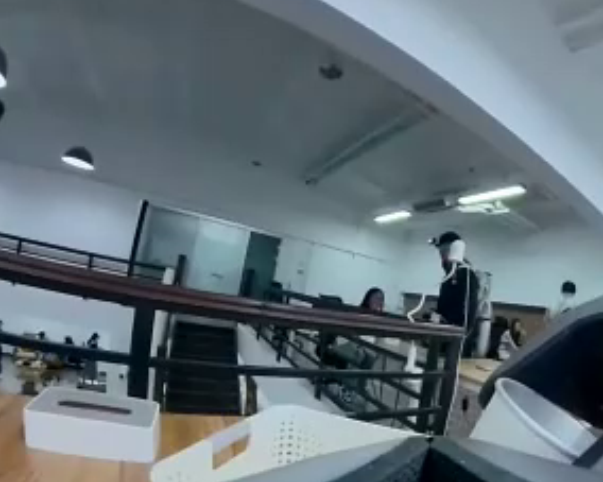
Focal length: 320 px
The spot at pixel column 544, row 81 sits 5.7 feet from the camera.
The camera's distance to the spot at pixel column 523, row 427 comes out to 0.3 feet.
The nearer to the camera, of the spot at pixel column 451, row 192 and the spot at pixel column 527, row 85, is the spot at pixel column 527, row 85.
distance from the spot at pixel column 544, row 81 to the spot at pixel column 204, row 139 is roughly 15.6 feet
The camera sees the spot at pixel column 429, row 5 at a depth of 4.6 feet.
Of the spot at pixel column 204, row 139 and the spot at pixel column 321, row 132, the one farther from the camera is the spot at pixel column 204, row 139.
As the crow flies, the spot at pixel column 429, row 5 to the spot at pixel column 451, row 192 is 12.9 feet.
